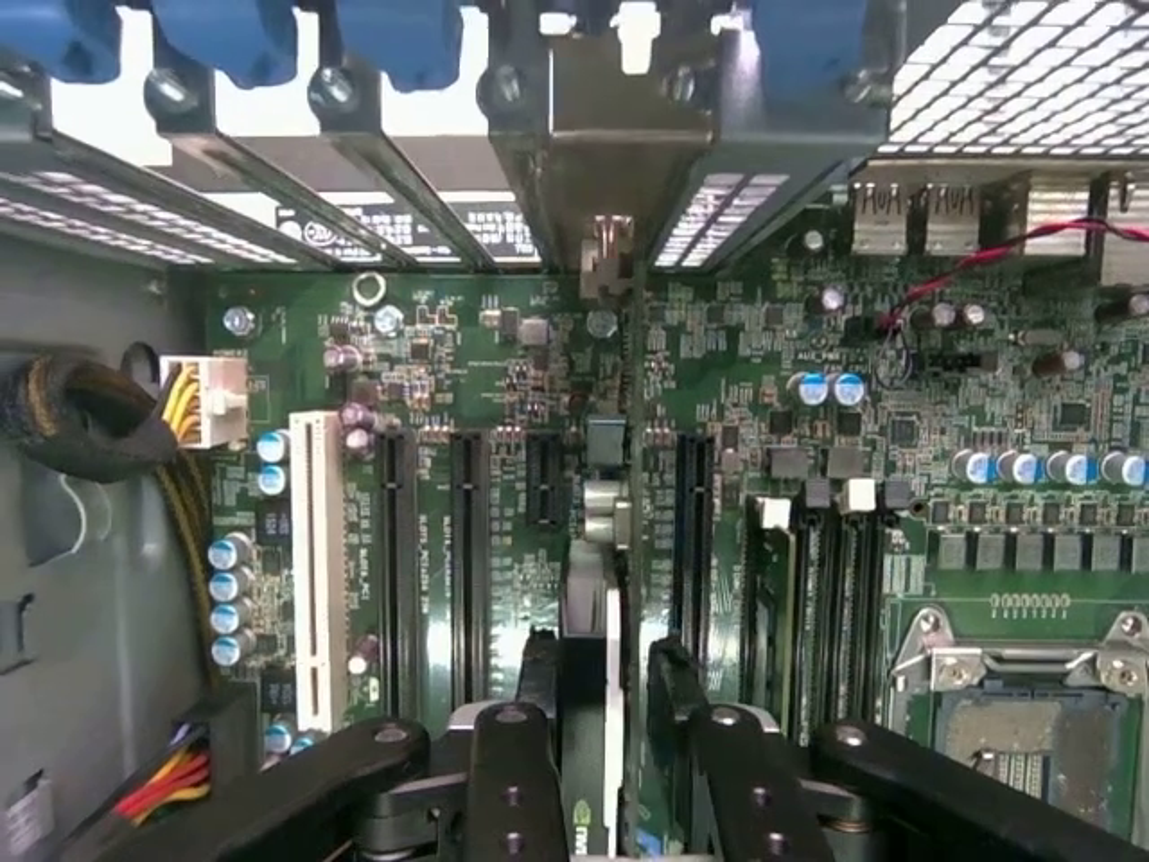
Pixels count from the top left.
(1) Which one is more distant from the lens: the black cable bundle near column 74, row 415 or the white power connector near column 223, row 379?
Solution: white power connector
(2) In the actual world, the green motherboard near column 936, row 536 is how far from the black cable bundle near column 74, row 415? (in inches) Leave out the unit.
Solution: 8.3
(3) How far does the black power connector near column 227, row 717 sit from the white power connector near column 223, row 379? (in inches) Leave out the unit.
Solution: 3.6
